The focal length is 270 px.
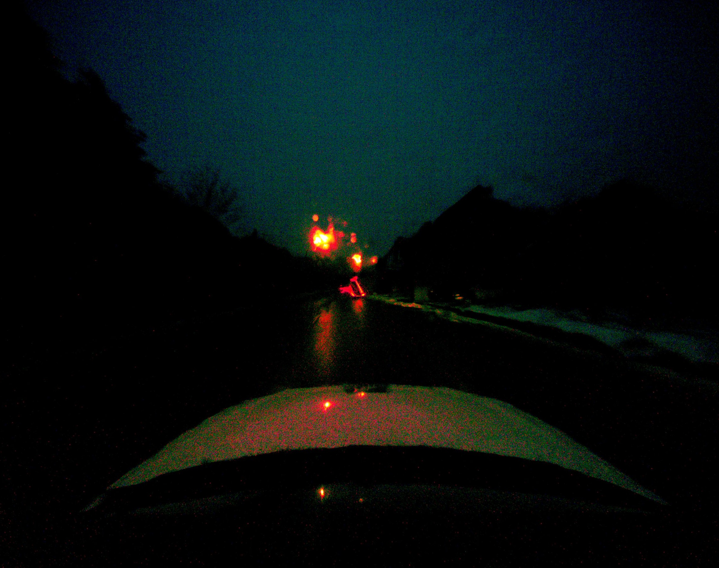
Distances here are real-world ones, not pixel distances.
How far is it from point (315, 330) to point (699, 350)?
8.96 meters

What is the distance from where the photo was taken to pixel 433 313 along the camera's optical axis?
14035 mm

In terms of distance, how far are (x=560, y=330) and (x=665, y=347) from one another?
7.96 ft

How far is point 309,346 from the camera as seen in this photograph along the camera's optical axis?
22.3ft

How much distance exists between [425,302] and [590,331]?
1310 centimetres

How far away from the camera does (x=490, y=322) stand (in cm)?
994

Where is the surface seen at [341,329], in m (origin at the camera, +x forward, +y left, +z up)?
(9.28, 0.81, -1.60)

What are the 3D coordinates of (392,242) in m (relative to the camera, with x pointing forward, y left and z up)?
(35.56, -3.74, 5.25)

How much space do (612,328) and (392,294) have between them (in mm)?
23394

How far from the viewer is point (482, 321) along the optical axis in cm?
1044

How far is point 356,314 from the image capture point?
13.8m

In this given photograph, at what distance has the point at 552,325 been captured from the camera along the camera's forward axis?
8508 mm

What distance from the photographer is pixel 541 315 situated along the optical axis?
1021cm

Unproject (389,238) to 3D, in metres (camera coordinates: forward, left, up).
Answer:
(36.21, -3.31, 5.77)

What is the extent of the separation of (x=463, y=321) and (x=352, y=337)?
5270 mm

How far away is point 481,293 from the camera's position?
17.1 metres

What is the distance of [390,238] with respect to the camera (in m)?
36.2

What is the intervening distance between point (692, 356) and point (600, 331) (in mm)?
2143
